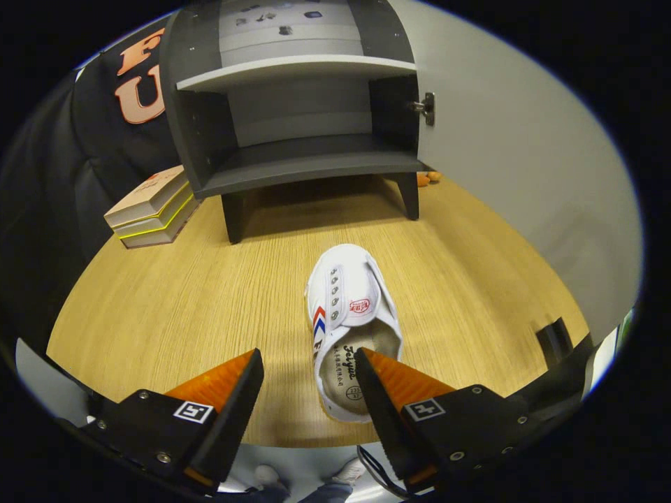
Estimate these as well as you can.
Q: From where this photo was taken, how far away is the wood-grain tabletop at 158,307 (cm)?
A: Close to 26 cm.
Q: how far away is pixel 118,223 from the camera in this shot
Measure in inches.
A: About 13 in.
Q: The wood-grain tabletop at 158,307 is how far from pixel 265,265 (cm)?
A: Around 19 cm, point to point.
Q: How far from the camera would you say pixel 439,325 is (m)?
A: Approximately 0.23 m.
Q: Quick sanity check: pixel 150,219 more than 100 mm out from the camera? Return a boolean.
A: true
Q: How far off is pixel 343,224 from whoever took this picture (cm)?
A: The depth is 41 cm.
